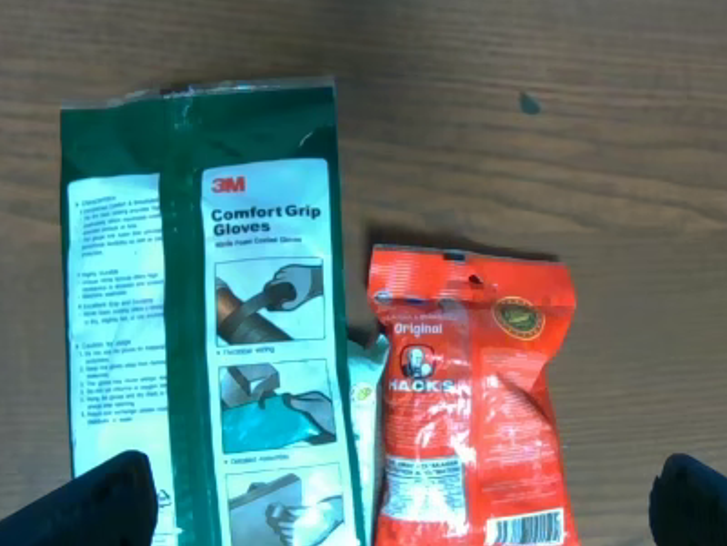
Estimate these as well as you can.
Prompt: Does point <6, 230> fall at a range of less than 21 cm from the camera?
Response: no

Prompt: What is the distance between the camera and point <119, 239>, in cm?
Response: approximately 28.8 cm

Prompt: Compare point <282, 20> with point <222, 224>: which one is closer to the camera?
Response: point <222, 224>

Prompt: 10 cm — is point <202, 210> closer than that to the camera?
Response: no

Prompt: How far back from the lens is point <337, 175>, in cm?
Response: approximately 28.8 cm

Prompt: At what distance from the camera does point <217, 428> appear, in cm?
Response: approximately 26.9 cm

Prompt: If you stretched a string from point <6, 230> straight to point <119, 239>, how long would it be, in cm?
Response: approximately 6.1 cm

